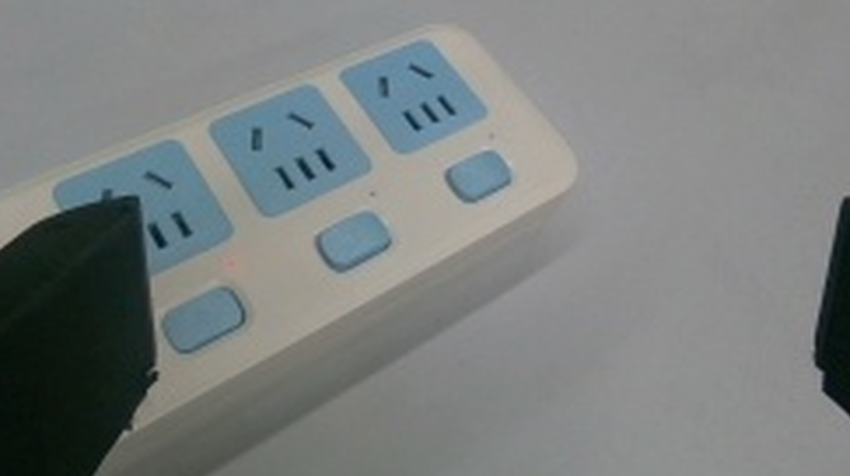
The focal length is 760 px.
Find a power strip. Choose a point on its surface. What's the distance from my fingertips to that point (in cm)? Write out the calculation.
Where the fingertips would meet: at (481, 229), depth: about 11.4 cm
Power strip: at (330, 190), depth: about 20.3 cm
Ahead = object depth - fingertip depth = 20.3 - 11.4 = 8.9 cm
Right of the fingertips: about -3.3 cm
Down from the fingertips: about -0.4 cm
Straight-line distance = sqrt(ahead^2 + right^2 + down^2) = sqrt(8.9^2 + (-3.3)^2 + (-0.4)^2) = 9.5 cm
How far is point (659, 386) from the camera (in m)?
0.226
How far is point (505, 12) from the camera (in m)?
0.298
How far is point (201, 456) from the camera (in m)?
0.191
